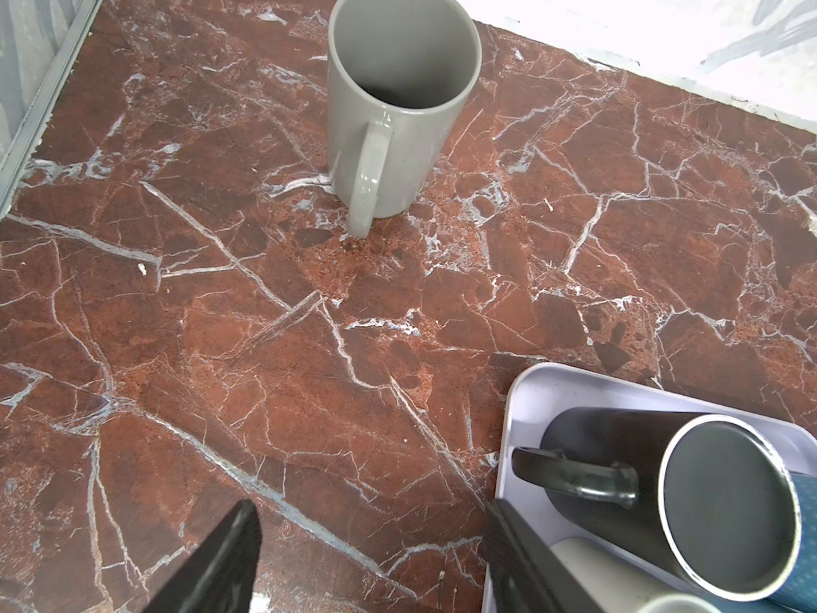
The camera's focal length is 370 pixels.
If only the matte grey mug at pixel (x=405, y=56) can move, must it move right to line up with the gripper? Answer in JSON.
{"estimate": false}
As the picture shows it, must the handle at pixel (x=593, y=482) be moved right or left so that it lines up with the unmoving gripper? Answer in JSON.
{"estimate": "left"}
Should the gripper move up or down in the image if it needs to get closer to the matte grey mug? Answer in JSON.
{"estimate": "up"}
